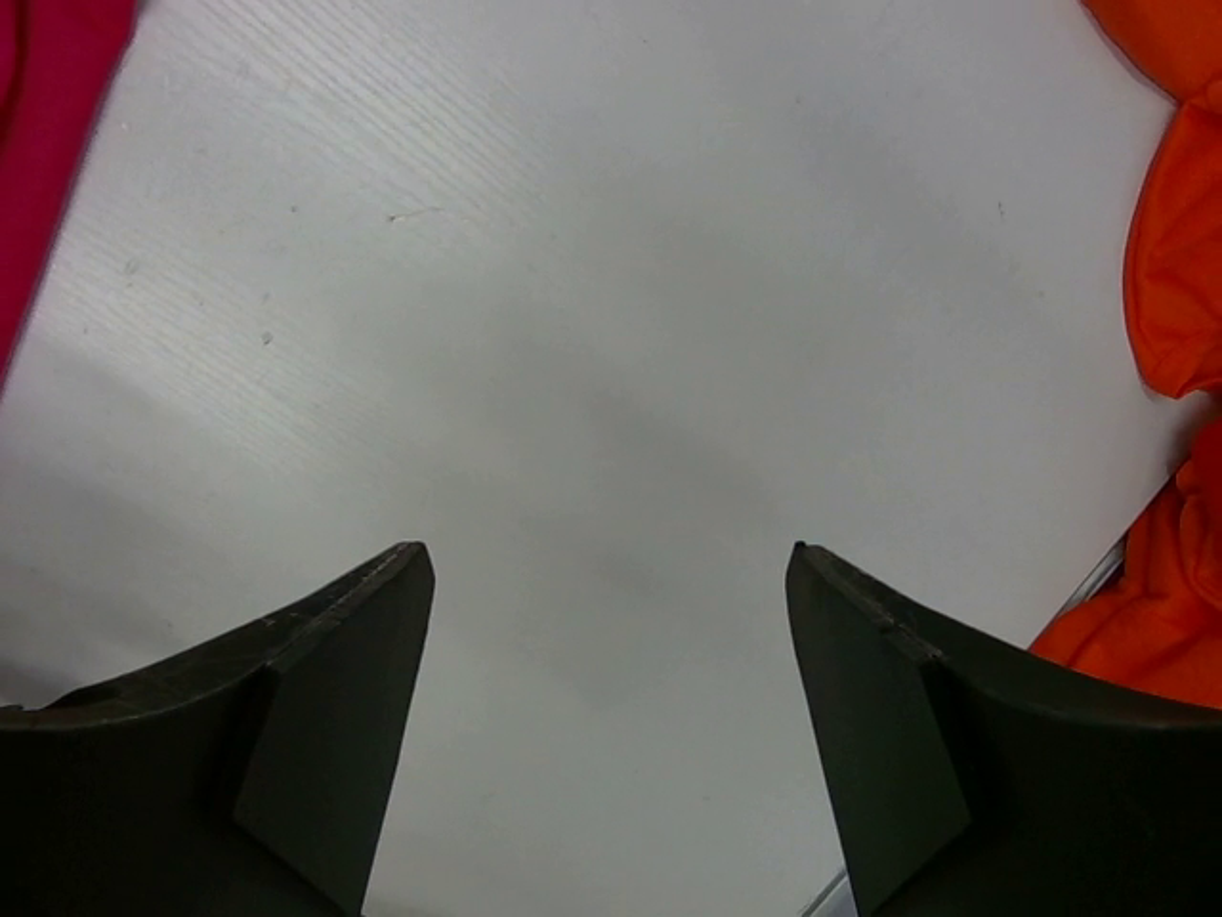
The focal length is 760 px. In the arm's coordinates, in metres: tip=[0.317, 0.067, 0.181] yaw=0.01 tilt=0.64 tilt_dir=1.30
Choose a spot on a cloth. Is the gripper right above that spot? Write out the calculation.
Cloth: at (62, 46)
Going straight down, the gripper lands at: (526, 405)
Error right in the image ≈ -0.154 m
Error up in the image ≈ 0.132 m
Image right, in the arm's axes = (cos(yaw), sin(yaw)) = (cos(0.01), sin(0.01)) = (1.000, 0.010)
Image up, in the arm's axes = (-sin(yaw), cos(yaw)) = (-0.010, 1.000)
Move = error right × image right + error up × image up = -0.154 × (1.000, 0.010) + 0.132 × (-0.010, 1.000) = (-0.155, 0.130) m
Target = tip + move = (0.317, 0.067) + (-0.155, 0.130) = (0.162, 0.197) m
Distance to move = √((-0.155)² + 0.130²) = 0.202 m
Lined up (within 0.02 m)? 0.202 ≥ 0.02, so no
